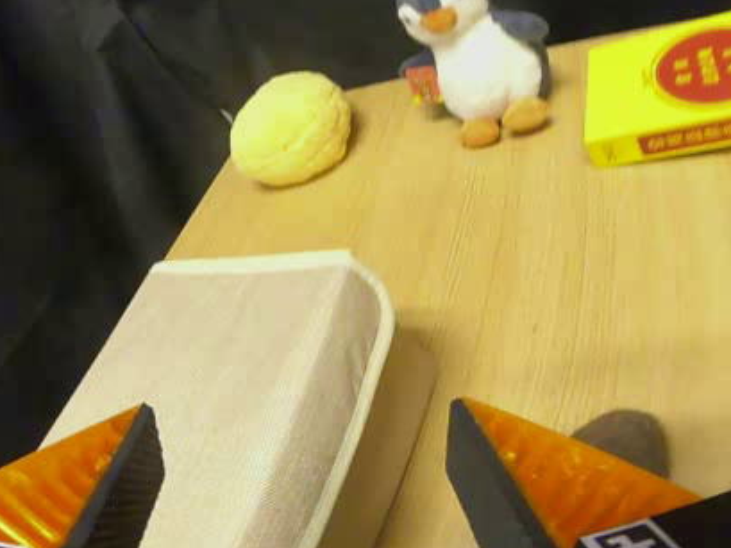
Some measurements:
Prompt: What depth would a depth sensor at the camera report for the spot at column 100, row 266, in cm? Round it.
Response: Around 102 centimetres.

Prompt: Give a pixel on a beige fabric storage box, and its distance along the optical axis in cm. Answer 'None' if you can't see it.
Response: column 249, row 420, 31 centimetres

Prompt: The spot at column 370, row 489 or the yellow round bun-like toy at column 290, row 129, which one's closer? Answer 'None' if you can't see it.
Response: Should be the spot at column 370, row 489.

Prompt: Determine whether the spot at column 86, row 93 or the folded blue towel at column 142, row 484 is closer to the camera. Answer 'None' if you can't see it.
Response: None

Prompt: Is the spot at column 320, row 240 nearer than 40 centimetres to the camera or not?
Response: No

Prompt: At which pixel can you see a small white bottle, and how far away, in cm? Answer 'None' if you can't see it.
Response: None

